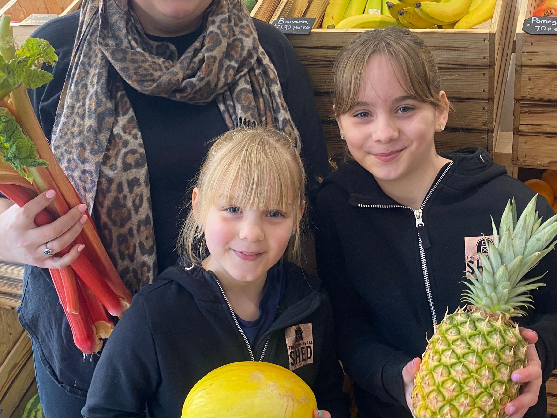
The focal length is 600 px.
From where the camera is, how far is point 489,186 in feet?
4.65

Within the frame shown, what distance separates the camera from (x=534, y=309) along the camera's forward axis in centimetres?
144

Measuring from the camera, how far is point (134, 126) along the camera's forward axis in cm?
142

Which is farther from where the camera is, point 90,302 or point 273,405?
point 90,302

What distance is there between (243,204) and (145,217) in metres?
0.31

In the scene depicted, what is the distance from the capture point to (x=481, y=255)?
123 cm

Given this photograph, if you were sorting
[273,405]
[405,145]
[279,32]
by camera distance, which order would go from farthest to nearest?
[279,32] > [405,145] > [273,405]

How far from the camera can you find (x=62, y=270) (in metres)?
1.30

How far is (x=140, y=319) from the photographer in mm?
1270

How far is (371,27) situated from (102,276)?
1057 mm

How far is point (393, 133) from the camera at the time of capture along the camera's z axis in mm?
1337

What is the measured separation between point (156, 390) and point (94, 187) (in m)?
0.48

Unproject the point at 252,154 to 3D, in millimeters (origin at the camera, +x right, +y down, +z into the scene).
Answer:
(-55, -116, 1255)

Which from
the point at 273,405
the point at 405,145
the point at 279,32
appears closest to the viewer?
the point at 273,405

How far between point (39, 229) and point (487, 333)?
0.88 metres

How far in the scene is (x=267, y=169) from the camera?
1246 mm

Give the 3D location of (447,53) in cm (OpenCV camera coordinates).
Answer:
(45, -42, 159)

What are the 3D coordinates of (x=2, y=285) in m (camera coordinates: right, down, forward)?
(-1.10, 0.30, 2.41)

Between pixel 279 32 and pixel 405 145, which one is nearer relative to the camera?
pixel 405 145

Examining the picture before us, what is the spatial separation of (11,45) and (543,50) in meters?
1.31

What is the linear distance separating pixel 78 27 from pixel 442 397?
118cm

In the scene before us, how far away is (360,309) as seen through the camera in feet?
5.04
